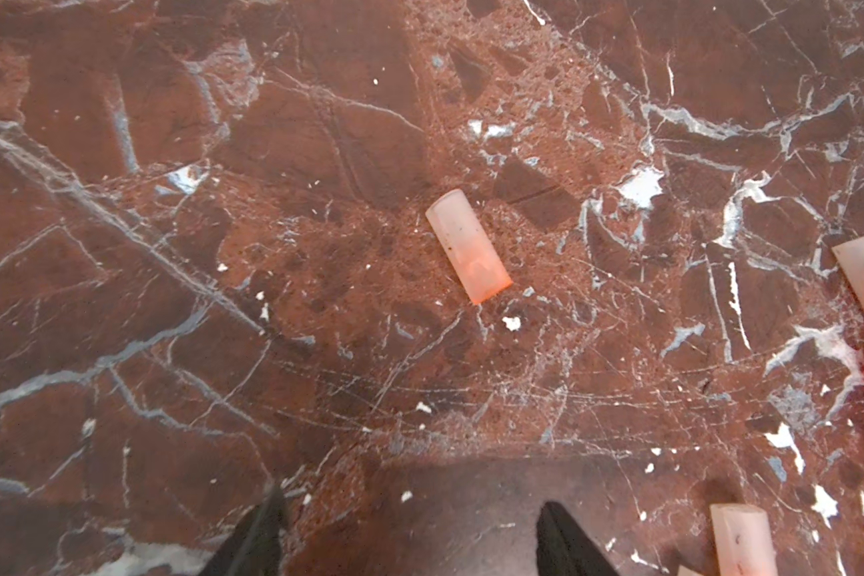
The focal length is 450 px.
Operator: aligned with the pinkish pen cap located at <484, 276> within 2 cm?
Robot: no
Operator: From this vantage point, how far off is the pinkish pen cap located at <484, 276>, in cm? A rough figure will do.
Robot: Looks like 15 cm.
